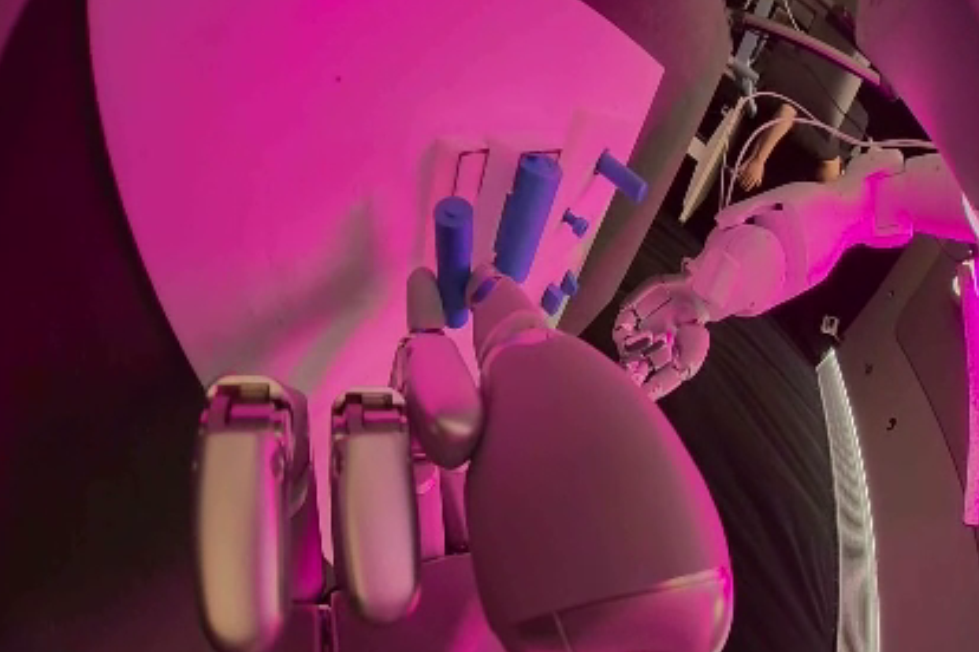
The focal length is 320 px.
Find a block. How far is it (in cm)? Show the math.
Location: (526, 213)
Edge pixels: (505, 207), (548, 222)
Span in the image = √((548 - 505)² + (222 - 207)²) = 46 px
True span ≈ 2.3 cm
Depth = focal length × true span / span in the image = 320 × 2.3 / 46 = 16.0 cm
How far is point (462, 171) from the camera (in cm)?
12.5
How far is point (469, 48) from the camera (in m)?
0.102
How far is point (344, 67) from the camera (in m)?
0.075
